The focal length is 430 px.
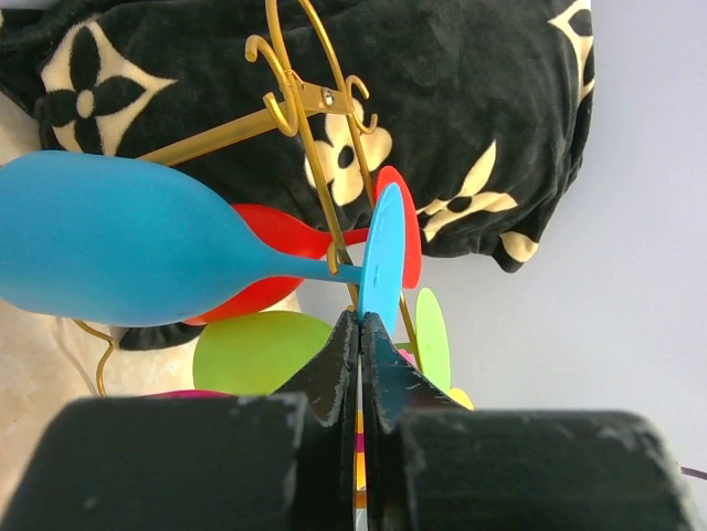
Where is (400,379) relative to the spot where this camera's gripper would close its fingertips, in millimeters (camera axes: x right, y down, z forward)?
(7, 4, -62)

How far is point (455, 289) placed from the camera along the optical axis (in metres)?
0.74

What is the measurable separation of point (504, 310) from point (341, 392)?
697 mm

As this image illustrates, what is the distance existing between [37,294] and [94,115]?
0.28 metres

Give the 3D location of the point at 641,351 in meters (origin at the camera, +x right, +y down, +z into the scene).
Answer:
(0.449, 0.135, 0.681)

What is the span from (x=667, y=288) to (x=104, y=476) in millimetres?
773

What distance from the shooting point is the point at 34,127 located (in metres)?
0.40

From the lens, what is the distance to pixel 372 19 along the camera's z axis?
1.388 ft

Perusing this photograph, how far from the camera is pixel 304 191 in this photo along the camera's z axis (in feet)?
1.46

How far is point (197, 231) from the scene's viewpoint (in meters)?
0.16

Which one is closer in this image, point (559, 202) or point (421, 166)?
point (421, 166)

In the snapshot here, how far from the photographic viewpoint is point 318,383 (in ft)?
0.28

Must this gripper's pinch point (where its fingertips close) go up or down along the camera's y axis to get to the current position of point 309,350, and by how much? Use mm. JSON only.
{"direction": "down", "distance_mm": 37}

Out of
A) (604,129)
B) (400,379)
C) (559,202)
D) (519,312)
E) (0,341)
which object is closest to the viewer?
(400,379)

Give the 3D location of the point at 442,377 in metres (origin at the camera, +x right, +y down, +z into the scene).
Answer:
(0.055, 0.074, 0.285)

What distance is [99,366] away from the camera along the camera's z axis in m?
0.41

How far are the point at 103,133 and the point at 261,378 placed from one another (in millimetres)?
266

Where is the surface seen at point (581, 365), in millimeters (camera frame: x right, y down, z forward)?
(374, 167, 720)

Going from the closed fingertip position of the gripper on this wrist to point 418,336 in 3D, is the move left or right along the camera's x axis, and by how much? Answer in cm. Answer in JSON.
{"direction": "right", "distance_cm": 3.3}

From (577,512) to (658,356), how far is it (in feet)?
2.63

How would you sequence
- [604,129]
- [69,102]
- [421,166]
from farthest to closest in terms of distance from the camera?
[604,129] → [421,166] → [69,102]

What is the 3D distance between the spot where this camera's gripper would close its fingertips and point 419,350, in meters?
0.11

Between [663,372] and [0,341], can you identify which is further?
[663,372]

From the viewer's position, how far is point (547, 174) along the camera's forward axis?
0.54 m

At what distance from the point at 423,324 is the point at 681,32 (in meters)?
0.57

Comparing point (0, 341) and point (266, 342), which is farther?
point (0, 341)

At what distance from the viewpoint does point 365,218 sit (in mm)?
537
